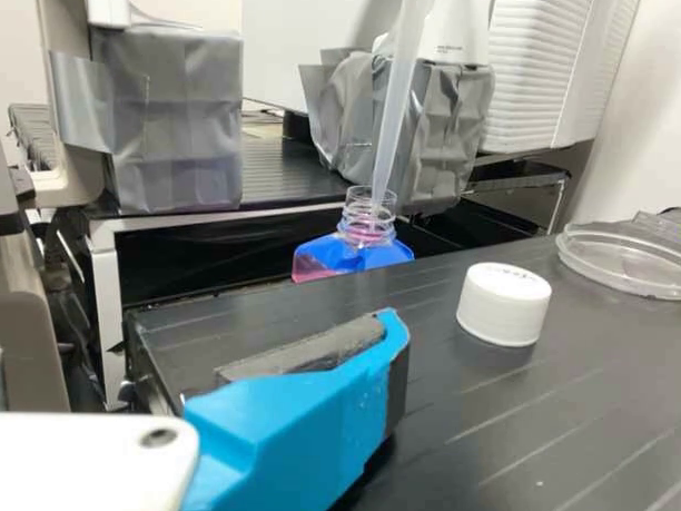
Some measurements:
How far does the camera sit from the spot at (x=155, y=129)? 307 mm.
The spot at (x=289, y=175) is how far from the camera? 475 mm.
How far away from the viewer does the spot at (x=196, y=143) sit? 324 mm.
